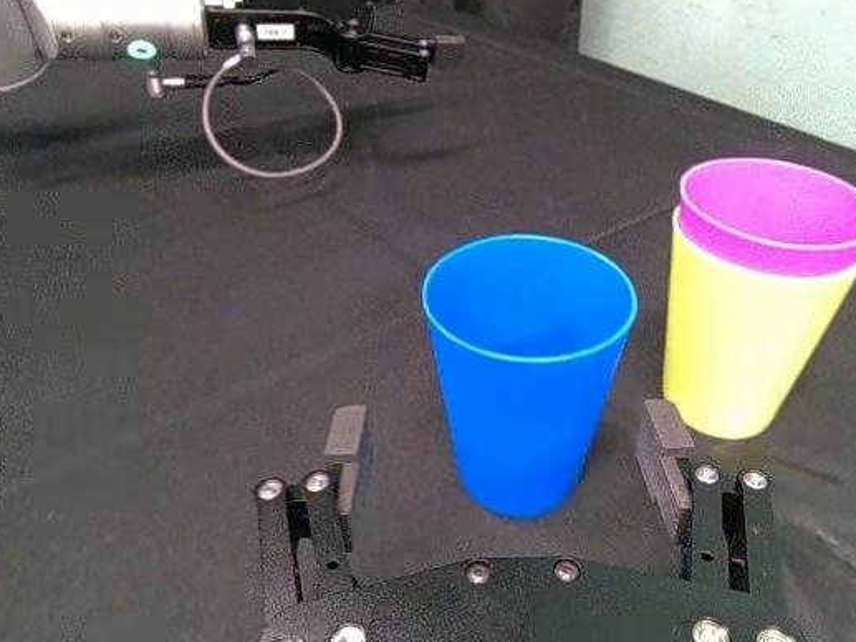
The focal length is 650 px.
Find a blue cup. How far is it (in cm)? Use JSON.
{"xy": [527, 373], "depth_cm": 17.0}
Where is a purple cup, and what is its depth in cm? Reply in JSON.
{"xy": [779, 212], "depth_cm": 24.4}
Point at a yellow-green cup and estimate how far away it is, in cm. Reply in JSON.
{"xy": [747, 336], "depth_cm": 21.3}
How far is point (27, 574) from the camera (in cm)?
20.7
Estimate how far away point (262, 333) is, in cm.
30.6
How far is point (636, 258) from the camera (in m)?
0.36
